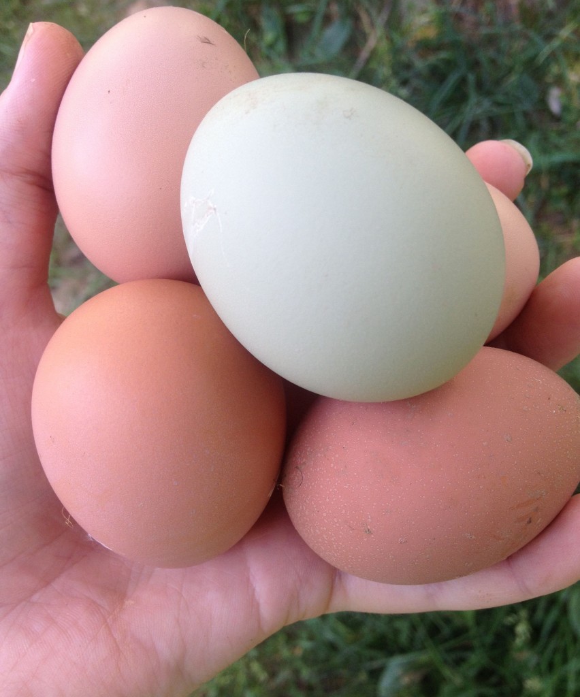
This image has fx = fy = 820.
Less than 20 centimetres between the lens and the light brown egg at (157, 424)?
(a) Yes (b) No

(a)

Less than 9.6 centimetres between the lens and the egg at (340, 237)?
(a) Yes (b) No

(b)

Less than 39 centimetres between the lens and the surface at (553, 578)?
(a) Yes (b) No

(a)

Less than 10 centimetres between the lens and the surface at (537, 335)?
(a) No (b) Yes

(a)

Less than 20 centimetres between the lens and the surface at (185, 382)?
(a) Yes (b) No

(a)

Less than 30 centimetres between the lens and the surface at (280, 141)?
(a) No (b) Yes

(b)

